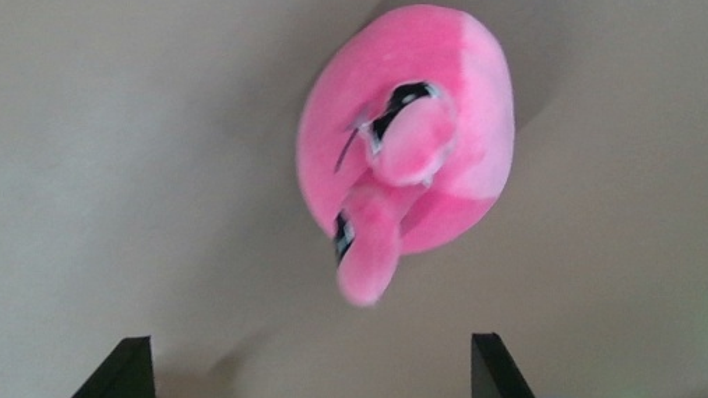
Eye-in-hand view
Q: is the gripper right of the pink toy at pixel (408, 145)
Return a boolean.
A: false
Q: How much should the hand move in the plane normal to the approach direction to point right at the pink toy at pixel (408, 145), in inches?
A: The in-plane displacement from the gripper axis to the pink toy at pixel (408, 145) amounts to 1.6 inches to the right and 1.9 inches up.
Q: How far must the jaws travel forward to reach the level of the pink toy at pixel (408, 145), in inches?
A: In the pointing direction, the distance still to close between the jaws and the pink toy at pixel (408, 145) is 4.4 inches.
